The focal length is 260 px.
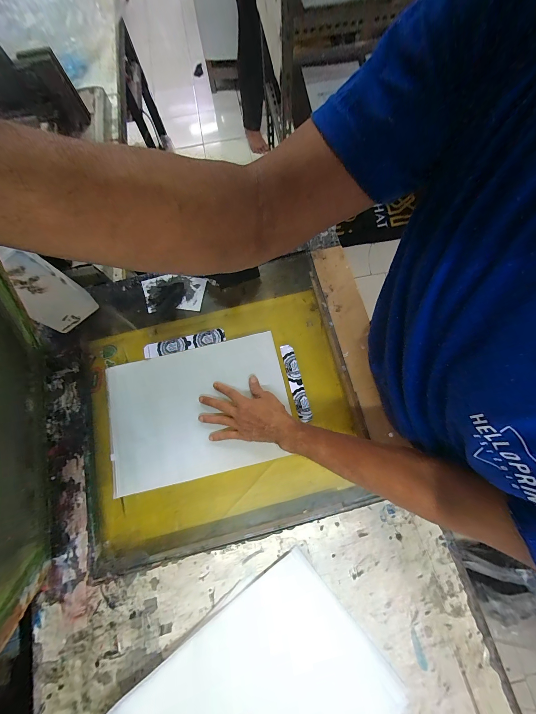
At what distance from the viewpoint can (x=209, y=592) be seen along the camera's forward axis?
43.4 centimetres

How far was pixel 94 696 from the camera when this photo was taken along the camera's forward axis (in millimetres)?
396

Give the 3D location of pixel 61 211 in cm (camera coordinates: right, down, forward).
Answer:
(-10.1, -7.1, 12.9)

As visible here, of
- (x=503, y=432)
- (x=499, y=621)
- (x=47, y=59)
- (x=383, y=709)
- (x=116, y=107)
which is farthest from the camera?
(x=499, y=621)

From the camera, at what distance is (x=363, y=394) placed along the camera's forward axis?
1.669 ft

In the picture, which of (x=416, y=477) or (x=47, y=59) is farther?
(x=47, y=59)

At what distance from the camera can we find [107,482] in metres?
0.494

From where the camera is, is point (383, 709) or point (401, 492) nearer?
point (401, 492)

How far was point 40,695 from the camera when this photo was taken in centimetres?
39.8

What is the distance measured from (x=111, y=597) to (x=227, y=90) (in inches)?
98.73

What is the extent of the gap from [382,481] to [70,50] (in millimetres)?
1366

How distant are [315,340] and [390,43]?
0.455 meters

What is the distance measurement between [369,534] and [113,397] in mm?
542

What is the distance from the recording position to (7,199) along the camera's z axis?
0.114 metres

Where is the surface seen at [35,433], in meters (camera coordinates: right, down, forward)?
(-0.431, 0.143, 0.488)

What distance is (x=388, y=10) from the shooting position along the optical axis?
0.749 meters

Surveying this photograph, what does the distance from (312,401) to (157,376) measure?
32.8 cm

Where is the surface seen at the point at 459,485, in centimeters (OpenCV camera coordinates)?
(22.0, 14.8, 29.7)

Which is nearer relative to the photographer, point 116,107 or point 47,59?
point 47,59

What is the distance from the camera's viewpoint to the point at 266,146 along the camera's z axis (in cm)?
162.5

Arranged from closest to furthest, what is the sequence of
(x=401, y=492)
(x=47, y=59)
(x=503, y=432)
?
(x=503, y=432) < (x=401, y=492) < (x=47, y=59)

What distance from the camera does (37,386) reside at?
50.7cm

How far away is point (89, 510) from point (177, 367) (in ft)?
0.975
